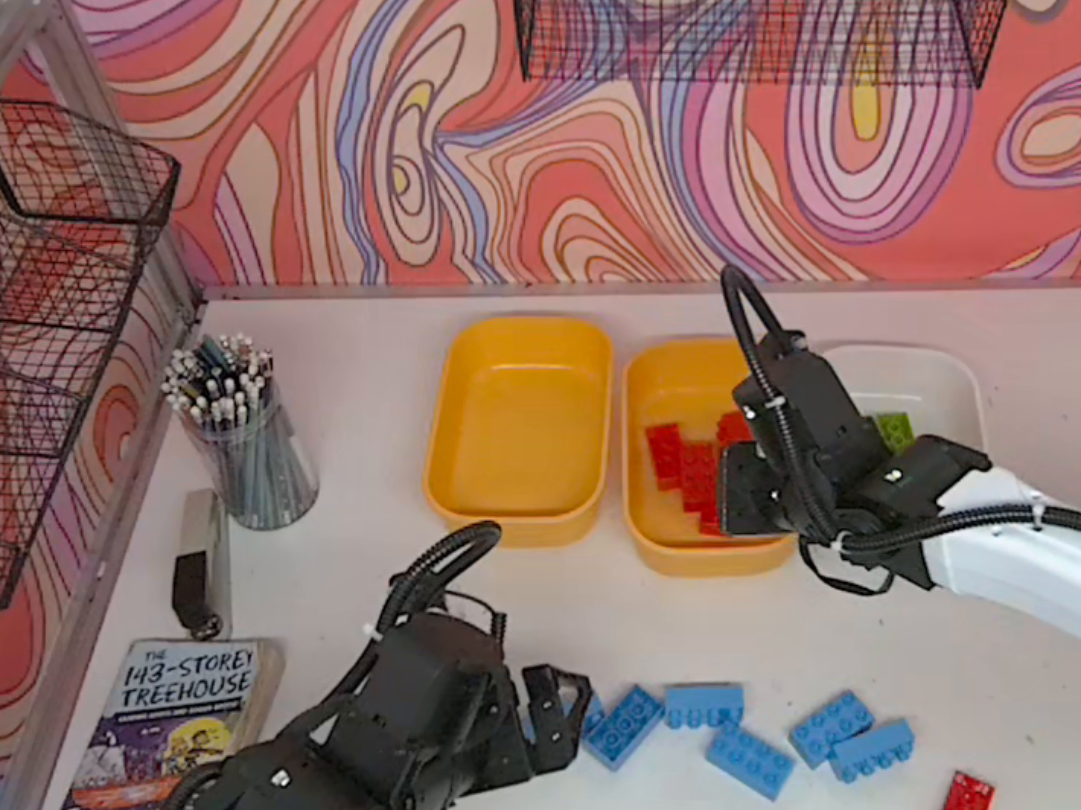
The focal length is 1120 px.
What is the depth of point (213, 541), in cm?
100.7
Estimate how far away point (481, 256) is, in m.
1.26
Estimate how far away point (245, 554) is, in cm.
103.3
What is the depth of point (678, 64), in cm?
109.6
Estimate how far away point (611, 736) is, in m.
0.89
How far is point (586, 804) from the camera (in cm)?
88.5
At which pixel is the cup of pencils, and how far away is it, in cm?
(223, 392), 91.5 cm
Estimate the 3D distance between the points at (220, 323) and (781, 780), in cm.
80.8
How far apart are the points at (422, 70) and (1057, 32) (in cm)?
60.8
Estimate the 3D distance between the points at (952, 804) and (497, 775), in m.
0.37
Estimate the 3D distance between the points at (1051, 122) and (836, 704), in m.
0.63
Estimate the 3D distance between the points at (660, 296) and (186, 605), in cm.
60.3
